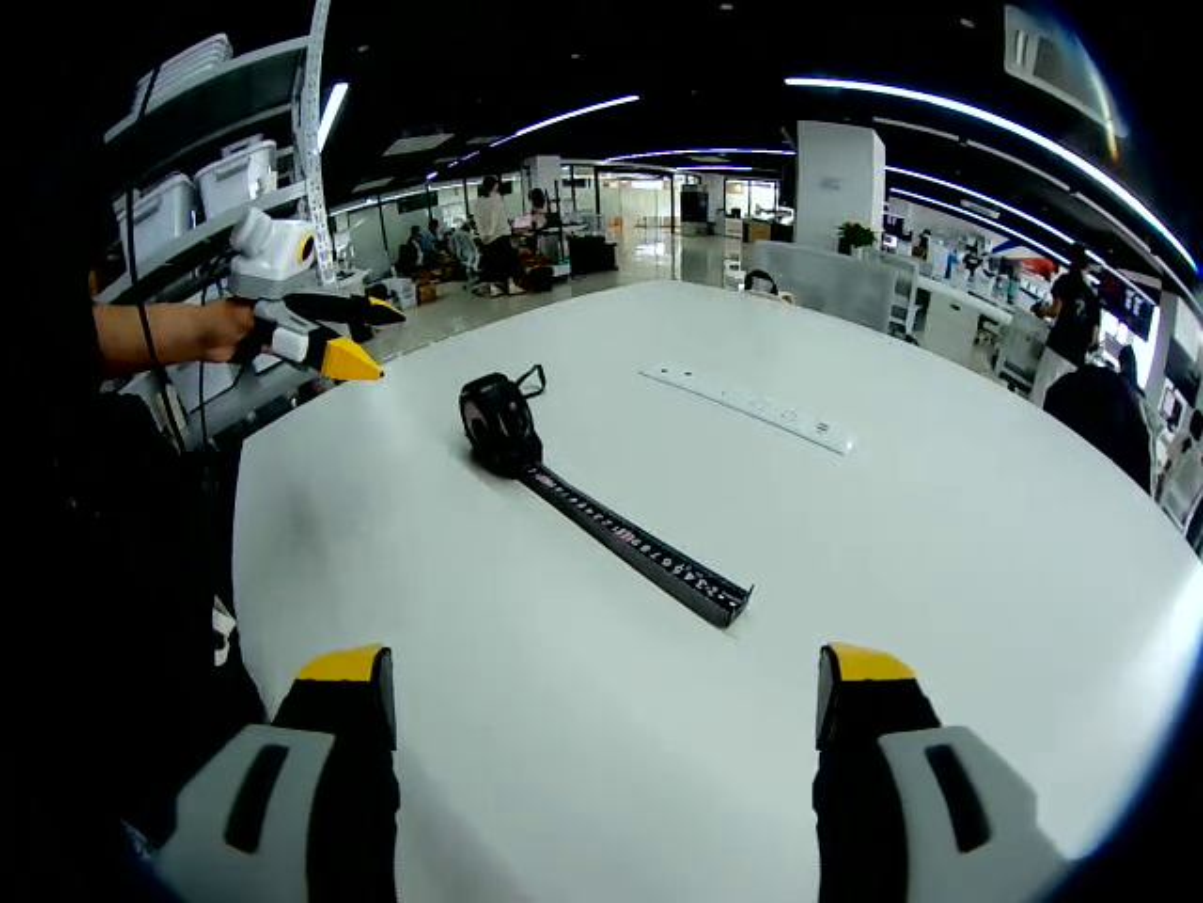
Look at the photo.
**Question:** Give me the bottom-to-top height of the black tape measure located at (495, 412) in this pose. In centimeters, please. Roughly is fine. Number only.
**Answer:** 8

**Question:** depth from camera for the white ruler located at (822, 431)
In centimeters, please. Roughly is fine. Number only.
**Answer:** 41

